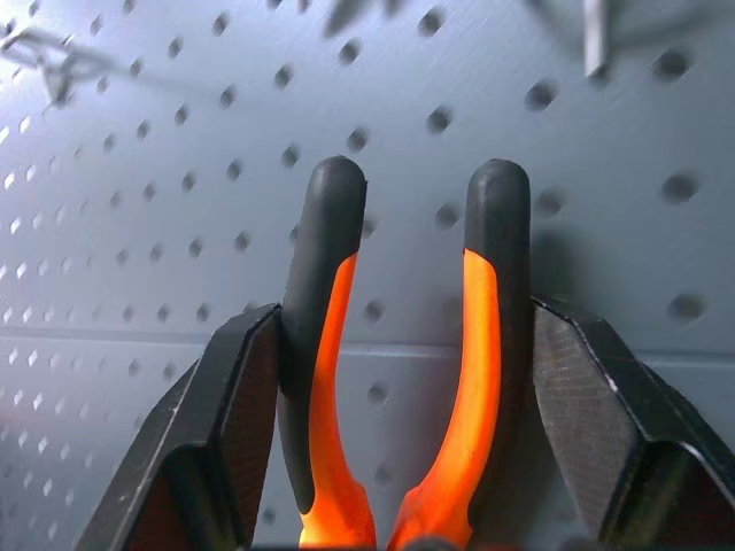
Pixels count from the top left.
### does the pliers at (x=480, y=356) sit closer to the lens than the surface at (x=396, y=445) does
Yes

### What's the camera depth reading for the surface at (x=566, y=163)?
10.9 centimeters

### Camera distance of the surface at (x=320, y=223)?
8.9 centimeters

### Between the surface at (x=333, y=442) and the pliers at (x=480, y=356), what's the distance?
3.5 centimeters

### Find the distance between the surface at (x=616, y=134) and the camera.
10.4 centimeters

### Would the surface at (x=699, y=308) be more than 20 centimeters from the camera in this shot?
No

